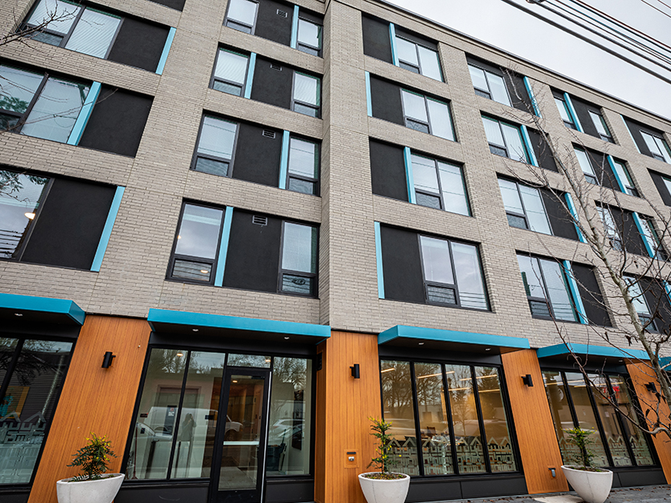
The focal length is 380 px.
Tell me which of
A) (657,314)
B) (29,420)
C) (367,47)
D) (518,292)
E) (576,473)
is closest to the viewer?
(657,314)

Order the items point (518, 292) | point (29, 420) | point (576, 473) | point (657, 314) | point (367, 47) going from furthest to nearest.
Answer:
point (367, 47) → point (518, 292) → point (576, 473) → point (29, 420) → point (657, 314)

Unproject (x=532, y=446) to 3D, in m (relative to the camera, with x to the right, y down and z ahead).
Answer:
(4.69, 4.65, 9.15)

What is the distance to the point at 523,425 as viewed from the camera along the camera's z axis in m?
9.29

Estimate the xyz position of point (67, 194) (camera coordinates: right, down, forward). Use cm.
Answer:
(-578, -123, 793)

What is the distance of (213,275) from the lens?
8.40 meters

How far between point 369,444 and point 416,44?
13658 mm

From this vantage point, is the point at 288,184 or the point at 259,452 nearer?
the point at 259,452

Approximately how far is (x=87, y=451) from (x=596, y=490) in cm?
981

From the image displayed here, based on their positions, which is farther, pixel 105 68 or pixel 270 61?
pixel 270 61

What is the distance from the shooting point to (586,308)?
468 inches

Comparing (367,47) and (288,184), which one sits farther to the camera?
(367,47)

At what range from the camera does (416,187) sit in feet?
37.1

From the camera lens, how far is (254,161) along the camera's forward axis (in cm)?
1009

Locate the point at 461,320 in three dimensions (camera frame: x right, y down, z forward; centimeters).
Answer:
(321, 177, 977)

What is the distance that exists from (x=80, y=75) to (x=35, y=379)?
23.3 ft

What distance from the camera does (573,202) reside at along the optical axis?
13.5 metres

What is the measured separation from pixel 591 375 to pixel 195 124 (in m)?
13.0

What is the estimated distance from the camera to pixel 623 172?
17.0m

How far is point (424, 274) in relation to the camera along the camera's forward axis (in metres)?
10.0

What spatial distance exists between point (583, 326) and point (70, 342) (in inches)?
516

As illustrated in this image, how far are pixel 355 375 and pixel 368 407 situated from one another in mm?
727

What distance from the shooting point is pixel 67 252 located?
7.46 meters
